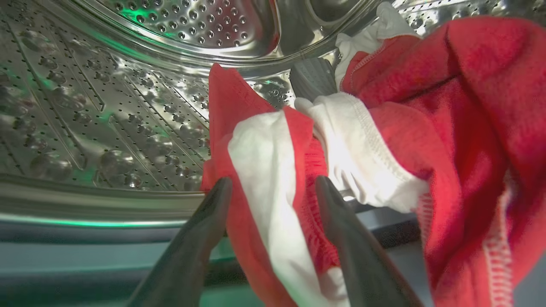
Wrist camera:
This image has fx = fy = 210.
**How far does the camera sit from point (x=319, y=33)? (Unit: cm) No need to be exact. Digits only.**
33

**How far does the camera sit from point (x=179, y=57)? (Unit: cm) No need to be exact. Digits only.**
32

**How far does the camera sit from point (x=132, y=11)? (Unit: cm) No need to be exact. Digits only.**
27

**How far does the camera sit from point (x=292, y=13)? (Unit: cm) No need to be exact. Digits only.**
30

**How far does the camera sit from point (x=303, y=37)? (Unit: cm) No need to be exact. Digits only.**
34

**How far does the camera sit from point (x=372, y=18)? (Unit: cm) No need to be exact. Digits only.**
30

